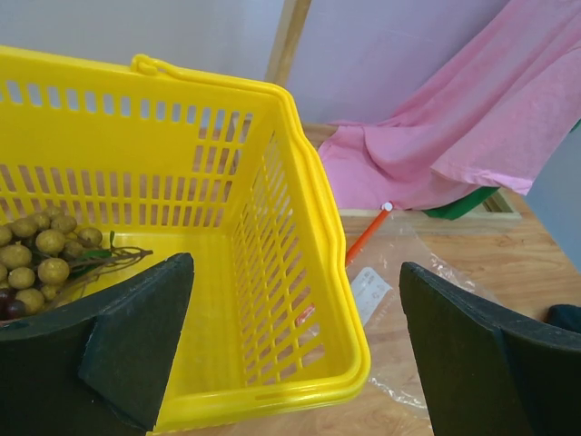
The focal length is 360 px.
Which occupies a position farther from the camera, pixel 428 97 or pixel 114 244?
pixel 428 97

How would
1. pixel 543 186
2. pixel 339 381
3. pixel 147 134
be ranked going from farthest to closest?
pixel 543 186, pixel 147 134, pixel 339 381

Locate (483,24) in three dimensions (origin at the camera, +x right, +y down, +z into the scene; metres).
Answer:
(0.350, -0.367, 0.655)

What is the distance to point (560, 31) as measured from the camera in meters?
0.400

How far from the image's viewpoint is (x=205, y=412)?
0.576 ft

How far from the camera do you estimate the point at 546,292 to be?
2.203ft

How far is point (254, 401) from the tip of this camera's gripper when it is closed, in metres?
0.086

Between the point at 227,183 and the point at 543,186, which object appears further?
the point at 543,186

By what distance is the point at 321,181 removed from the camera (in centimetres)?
30.9

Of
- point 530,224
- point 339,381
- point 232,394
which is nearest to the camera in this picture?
point 232,394

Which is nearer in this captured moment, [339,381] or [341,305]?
[339,381]

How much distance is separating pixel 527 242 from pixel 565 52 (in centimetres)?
49.6

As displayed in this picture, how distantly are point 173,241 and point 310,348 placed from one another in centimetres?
30.8

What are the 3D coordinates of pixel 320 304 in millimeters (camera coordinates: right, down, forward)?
(17, 60, 254)

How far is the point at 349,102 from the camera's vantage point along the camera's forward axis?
0.731 meters

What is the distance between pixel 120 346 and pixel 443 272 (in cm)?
61.1

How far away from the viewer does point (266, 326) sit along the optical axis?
0.346m

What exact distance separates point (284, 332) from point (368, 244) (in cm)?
32.3

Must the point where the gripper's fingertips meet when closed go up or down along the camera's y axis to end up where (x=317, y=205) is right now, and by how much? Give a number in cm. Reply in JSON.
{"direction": "up", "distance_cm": 3.1}

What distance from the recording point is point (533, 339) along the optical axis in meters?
0.068

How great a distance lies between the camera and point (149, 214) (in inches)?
18.38

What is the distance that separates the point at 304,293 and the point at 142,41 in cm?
48.9

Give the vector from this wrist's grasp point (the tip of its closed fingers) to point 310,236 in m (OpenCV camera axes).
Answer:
(0.012, -0.006, 0.134)

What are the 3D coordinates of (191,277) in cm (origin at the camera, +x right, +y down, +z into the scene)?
(-4.4, 2.3, 14.8)

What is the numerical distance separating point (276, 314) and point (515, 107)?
351 millimetres

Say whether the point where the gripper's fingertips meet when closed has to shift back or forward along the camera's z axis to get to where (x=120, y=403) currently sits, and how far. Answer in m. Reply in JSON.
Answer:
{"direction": "back", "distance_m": 0.059}

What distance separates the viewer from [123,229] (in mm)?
476
